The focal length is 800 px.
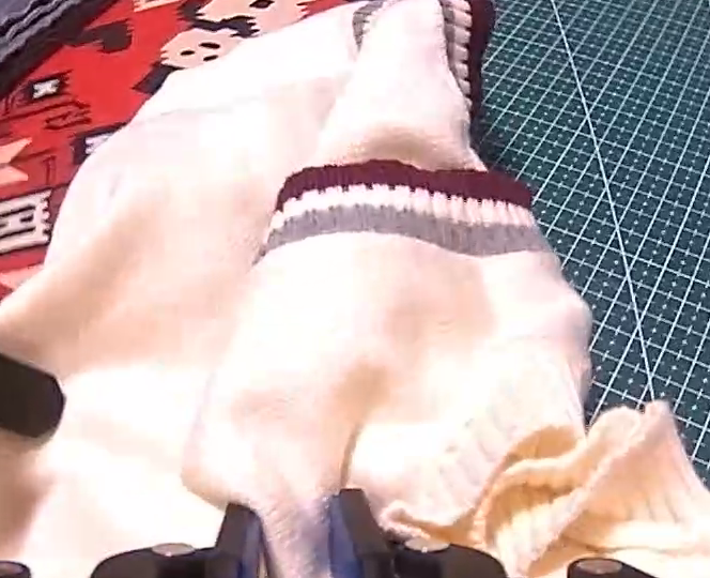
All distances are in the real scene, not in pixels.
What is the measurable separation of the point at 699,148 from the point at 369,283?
0.541 ft

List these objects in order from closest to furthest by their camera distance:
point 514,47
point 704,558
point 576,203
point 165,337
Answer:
point 704,558
point 165,337
point 576,203
point 514,47

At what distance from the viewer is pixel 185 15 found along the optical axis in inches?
14.80

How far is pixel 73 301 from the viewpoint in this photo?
214mm

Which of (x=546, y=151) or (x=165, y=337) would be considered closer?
(x=165, y=337)

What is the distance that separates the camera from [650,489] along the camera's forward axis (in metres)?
0.139

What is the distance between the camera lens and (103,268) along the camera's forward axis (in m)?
0.218

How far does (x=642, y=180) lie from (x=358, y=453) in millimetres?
165

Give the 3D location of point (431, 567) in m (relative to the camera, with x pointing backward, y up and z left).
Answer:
(-0.092, -0.034, -0.010)

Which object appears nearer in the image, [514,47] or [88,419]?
[88,419]

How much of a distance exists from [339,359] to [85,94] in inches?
9.97

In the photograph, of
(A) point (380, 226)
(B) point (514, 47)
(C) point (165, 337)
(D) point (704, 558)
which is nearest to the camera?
(D) point (704, 558)

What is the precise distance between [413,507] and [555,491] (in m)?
0.028

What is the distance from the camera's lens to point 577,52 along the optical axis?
0.310 m

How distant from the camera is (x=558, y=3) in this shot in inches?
13.28

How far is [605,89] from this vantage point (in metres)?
0.292

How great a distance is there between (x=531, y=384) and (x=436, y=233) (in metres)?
0.043

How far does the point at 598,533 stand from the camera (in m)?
0.139

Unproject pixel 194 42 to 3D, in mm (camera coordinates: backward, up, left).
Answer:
(-357, 118, 75)

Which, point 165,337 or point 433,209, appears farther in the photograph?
point 165,337

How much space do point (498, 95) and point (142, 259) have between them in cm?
15.4

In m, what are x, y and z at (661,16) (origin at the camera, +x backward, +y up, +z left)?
(-0.323, 0.123, -0.139)

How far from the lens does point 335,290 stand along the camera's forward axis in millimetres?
164
